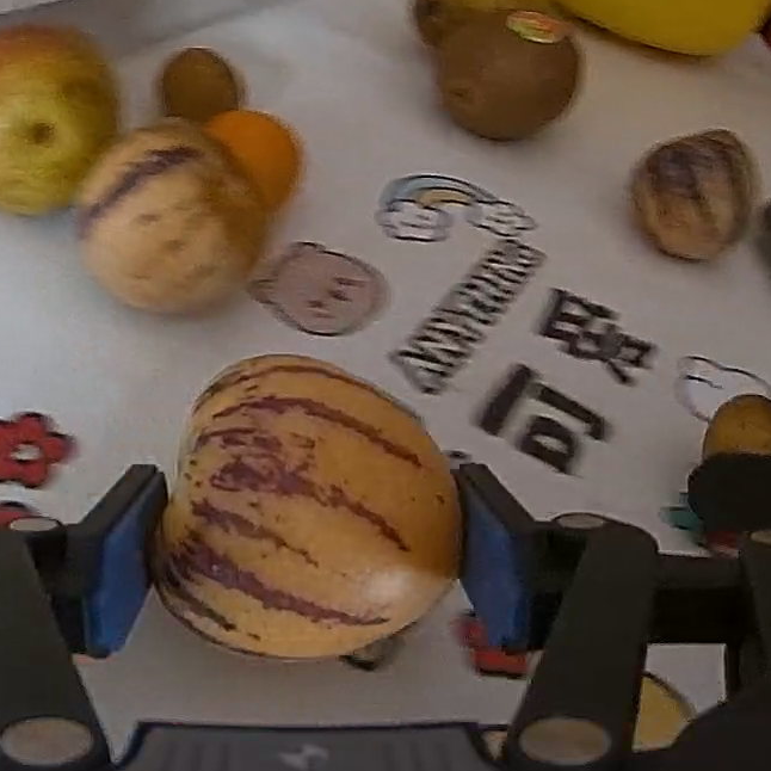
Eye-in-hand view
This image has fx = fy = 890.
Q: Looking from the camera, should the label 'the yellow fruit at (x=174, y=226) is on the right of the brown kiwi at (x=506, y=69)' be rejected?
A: Yes.
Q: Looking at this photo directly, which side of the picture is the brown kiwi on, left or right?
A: Right.
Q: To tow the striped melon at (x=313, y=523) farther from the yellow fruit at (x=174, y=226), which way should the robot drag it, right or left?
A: Right.
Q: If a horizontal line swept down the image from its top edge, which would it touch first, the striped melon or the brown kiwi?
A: The brown kiwi.
